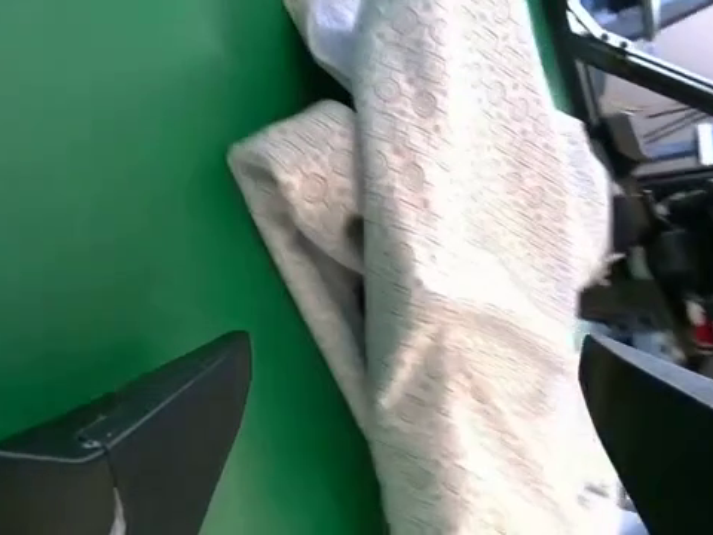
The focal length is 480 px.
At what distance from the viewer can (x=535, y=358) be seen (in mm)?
154

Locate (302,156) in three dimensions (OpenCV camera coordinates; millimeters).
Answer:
(-14, -28, 123)

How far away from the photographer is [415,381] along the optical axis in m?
0.134

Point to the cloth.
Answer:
[456, 268]

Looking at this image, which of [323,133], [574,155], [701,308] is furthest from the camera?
[701,308]

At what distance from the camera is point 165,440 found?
71mm

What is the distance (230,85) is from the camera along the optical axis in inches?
5.31

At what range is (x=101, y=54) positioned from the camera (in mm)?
105

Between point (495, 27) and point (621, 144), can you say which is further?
point (621, 144)

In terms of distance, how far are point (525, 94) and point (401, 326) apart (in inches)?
3.52

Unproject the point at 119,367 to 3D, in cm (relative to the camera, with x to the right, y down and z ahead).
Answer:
(-5.1, 2.2, 10.3)

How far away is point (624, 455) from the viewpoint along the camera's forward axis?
0.291 feet

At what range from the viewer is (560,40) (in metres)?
0.462

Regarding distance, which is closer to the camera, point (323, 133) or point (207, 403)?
point (207, 403)

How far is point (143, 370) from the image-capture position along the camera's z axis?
108mm

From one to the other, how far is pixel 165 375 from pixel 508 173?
0.122 meters

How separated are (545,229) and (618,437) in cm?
8.9

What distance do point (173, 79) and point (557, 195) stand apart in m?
0.127
